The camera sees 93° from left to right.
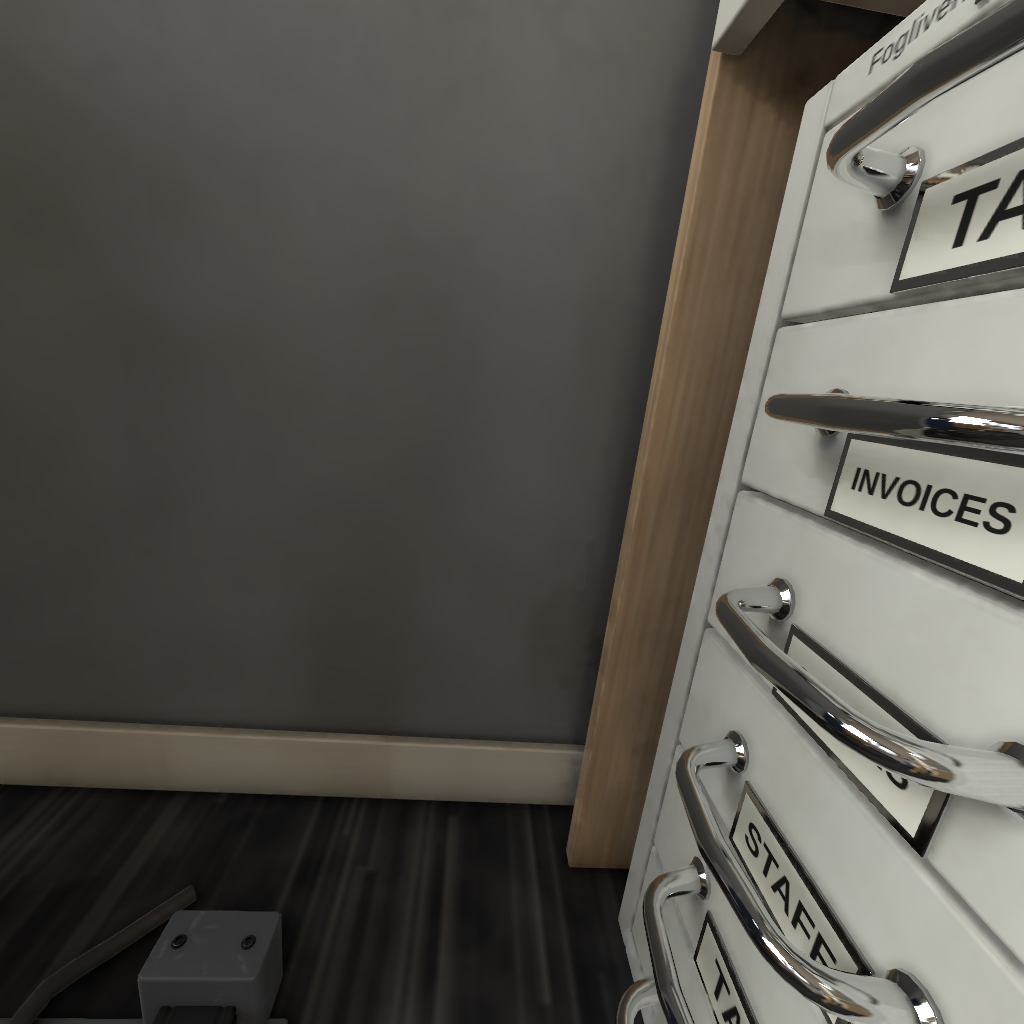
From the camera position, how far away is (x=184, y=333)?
1.219ft

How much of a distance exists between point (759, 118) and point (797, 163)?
0.065 metres

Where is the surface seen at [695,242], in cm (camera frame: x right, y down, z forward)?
(11.6, -17.1, 30.4)

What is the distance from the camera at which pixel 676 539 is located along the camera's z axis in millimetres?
359

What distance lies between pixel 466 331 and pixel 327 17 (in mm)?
217

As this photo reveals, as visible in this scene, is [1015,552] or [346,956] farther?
[346,956]

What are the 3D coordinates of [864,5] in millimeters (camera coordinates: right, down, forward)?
(187, -269, 255)

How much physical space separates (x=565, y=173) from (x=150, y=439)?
15.25 inches

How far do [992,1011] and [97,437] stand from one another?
1.862 ft

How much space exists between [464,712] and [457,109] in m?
0.507

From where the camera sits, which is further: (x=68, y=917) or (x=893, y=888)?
(x=68, y=917)

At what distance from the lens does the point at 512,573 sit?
1.453 feet

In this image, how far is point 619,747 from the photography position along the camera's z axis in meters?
0.408

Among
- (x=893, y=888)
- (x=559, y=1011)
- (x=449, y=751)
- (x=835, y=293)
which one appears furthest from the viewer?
(x=449, y=751)

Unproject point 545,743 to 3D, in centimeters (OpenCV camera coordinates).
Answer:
(3.4, 23.8, 49.4)

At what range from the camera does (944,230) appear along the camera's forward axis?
6.42 inches

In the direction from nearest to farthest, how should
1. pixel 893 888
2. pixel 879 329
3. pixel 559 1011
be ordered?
pixel 893 888
pixel 879 329
pixel 559 1011

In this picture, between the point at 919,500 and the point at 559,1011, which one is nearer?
the point at 919,500

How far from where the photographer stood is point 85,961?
1.064 feet

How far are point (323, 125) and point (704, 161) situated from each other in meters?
0.262

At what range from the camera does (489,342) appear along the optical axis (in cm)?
38.7

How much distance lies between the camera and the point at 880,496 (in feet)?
0.587

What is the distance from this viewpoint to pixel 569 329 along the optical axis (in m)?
0.388
